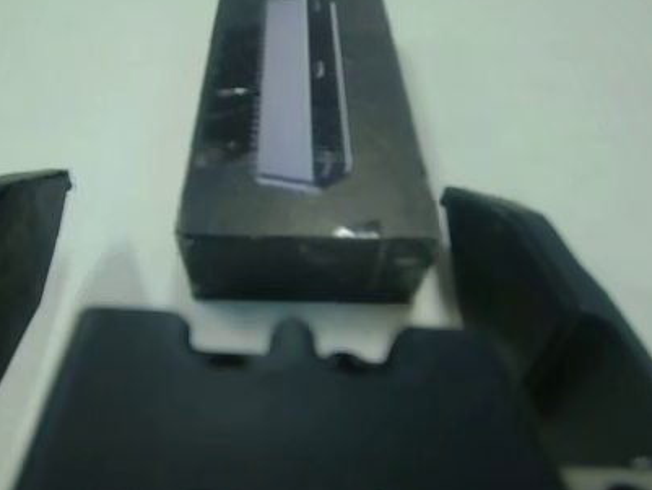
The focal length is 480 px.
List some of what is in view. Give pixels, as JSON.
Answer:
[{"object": "lid", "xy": [303, 129]}]

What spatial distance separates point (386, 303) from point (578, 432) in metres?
0.053

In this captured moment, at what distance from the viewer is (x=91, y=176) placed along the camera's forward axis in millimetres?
146

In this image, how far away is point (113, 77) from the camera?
176 mm

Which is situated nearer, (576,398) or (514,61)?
(576,398)

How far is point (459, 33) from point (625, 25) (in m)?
0.067

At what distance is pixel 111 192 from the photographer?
14.3 centimetres

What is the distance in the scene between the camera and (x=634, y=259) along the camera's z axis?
140 millimetres

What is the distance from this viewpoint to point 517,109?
0.175 meters

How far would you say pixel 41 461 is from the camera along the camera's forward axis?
0.041m

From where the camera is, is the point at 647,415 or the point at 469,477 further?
the point at 647,415

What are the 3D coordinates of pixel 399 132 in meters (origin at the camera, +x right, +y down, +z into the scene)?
(0.018, -0.029, 0.125)

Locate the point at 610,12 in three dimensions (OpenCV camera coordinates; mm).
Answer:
(119, -98, 215)

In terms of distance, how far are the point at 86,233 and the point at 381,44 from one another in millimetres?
105

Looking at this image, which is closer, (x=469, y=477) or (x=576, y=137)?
(x=469, y=477)

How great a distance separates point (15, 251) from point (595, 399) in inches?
4.01

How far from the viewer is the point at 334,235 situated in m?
0.105

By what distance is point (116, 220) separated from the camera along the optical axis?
136 mm
